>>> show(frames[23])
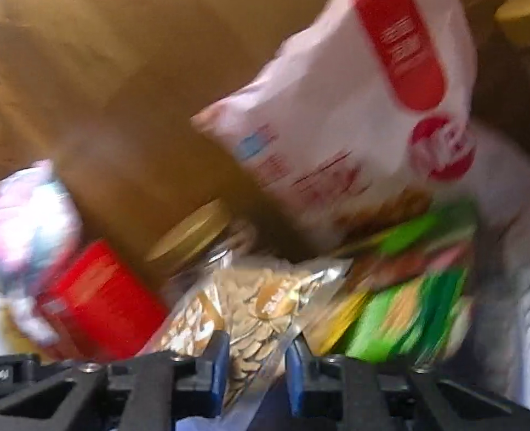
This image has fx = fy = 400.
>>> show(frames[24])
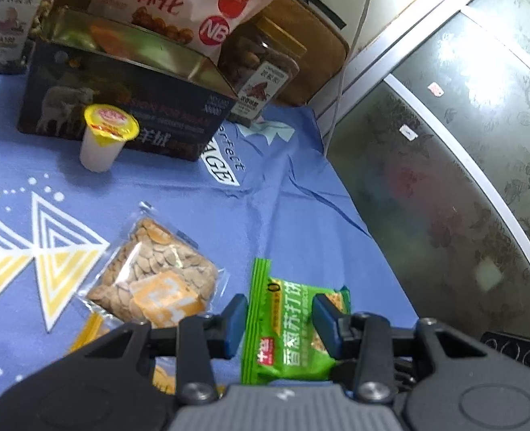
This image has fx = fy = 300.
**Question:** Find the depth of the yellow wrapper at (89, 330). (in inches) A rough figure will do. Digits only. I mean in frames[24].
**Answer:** 5

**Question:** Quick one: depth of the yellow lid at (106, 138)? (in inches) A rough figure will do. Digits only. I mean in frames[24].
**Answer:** 7

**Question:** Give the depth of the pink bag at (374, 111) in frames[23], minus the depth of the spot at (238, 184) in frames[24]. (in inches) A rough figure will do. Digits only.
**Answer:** -4

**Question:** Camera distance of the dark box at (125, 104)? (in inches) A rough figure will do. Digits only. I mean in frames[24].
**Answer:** 9

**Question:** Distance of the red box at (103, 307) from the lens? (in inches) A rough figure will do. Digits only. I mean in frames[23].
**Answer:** 18

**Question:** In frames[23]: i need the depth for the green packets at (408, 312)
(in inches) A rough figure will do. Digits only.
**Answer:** 7

